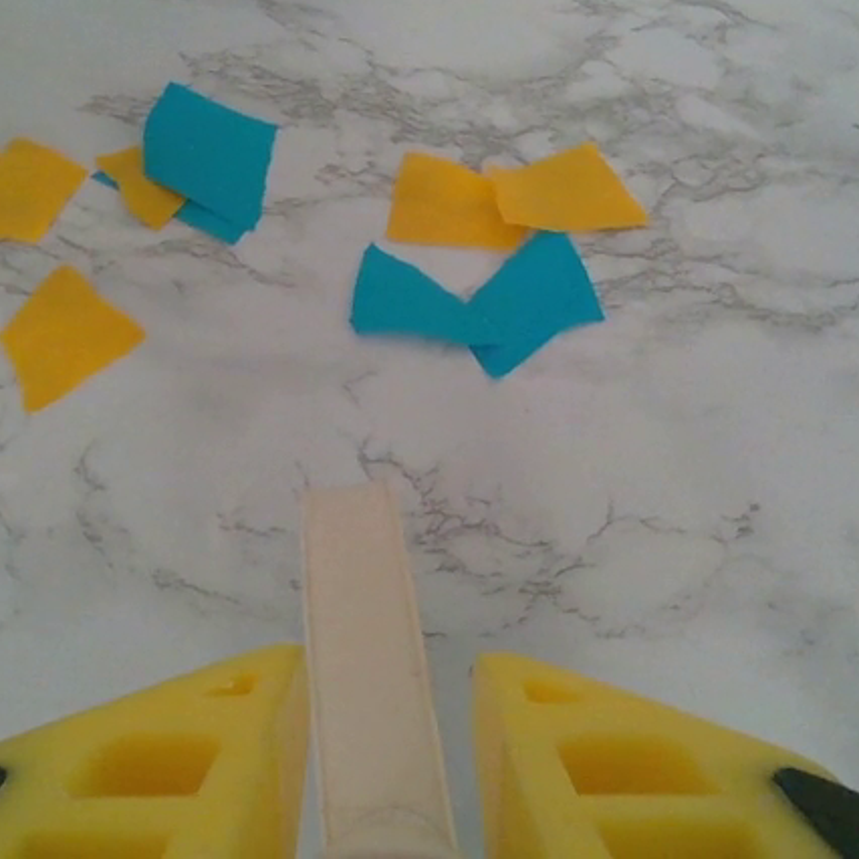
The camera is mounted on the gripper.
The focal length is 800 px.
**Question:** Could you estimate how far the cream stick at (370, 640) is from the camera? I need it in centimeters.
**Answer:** About 8.9 cm.

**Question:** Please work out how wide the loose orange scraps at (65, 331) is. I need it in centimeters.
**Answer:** About 4.7 cm.

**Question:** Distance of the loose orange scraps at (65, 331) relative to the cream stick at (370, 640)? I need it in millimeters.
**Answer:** About 259 mm.

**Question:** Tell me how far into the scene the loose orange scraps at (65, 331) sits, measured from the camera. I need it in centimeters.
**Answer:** About 31.1 cm.

